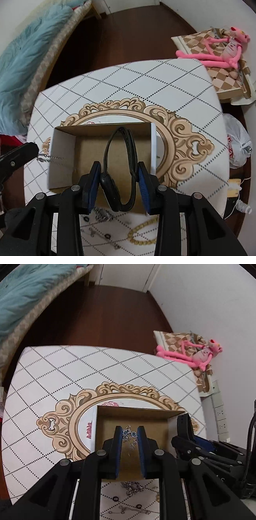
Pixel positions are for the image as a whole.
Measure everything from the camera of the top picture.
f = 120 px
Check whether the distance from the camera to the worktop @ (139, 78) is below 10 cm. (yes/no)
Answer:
no
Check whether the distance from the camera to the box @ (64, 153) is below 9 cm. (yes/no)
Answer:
no
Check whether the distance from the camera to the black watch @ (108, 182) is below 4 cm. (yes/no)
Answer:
no
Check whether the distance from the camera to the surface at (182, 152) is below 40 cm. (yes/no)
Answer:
yes
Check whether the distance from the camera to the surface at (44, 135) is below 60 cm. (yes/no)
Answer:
yes
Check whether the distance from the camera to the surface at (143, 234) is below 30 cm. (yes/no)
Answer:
yes
